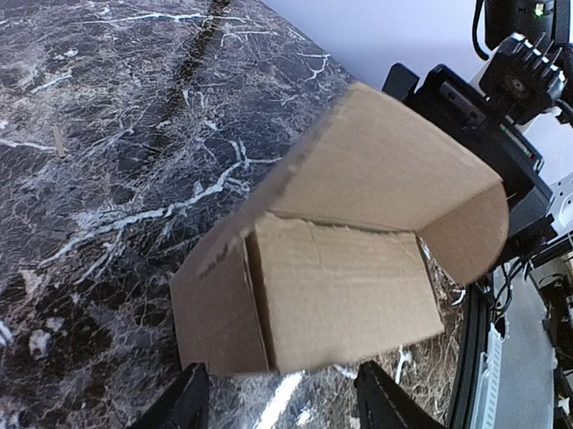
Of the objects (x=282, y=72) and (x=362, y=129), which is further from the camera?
(x=282, y=72)

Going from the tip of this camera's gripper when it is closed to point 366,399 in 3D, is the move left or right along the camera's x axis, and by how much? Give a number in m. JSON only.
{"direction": "right", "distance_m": 0.025}

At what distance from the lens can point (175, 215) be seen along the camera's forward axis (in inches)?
8.20

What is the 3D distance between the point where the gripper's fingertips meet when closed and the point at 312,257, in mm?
45

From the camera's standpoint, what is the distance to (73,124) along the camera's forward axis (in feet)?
0.63

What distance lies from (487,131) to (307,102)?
26.8 cm

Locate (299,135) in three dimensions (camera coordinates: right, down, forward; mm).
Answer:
(23, -91, 338)

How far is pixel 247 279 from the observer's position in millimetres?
100

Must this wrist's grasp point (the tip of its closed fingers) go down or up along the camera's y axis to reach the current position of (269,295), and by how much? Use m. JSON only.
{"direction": "up", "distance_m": 0.028}

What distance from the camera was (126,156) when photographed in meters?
0.21

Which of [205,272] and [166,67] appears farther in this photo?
[166,67]

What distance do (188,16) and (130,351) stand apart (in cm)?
41.3

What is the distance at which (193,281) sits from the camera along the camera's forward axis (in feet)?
0.46

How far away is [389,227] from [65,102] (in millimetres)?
254

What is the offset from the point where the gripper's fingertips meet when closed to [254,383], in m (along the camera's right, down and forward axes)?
(-0.018, 0.054, 0.085)

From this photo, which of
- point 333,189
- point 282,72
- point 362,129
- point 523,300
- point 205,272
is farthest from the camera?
point 523,300

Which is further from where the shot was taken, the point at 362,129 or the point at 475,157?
the point at 475,157

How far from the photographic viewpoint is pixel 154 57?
276 millimetres

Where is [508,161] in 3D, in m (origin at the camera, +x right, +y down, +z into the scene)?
(0.141, -0.034, 0.151)

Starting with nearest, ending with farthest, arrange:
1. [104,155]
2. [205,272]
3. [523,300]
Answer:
[205,272] → [104,155] → [523,300]

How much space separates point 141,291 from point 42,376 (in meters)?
0.08

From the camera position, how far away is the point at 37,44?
201mm

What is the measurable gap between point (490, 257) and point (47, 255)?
0.25 m

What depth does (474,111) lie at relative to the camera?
0.540 feet

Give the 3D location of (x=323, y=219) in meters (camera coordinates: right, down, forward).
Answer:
(0.018, 0.001, 0.125)

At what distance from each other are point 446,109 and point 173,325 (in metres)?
0.22

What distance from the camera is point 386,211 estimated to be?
0.13 m
